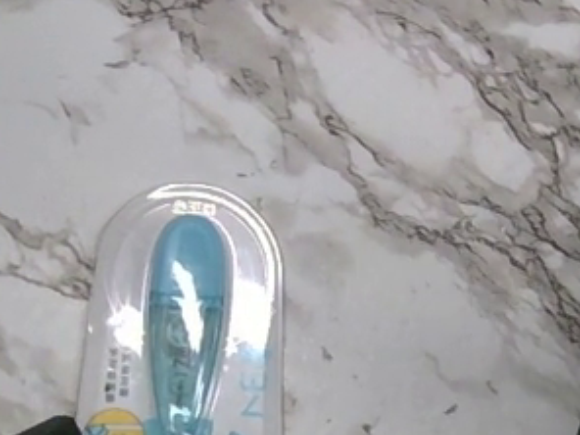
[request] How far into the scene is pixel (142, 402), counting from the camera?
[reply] about 319 millimetres
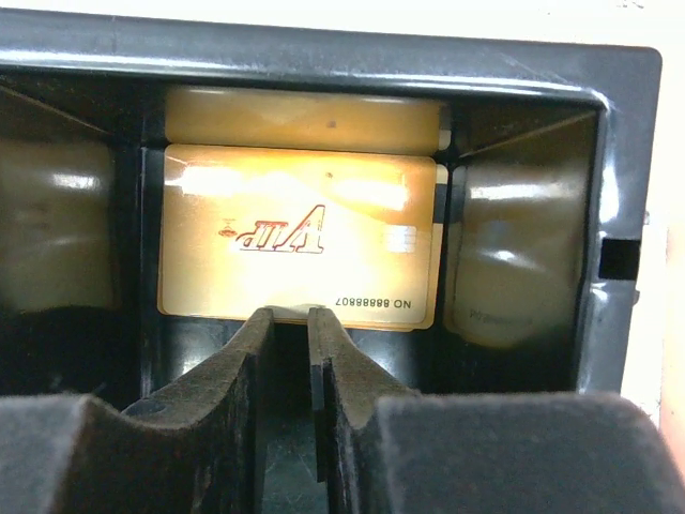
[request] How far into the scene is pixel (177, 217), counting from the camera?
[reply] about 139 millimetres
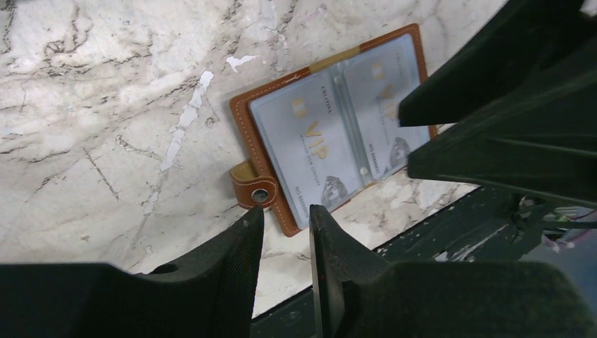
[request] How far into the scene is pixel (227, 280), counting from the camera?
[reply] about 73 millimetres
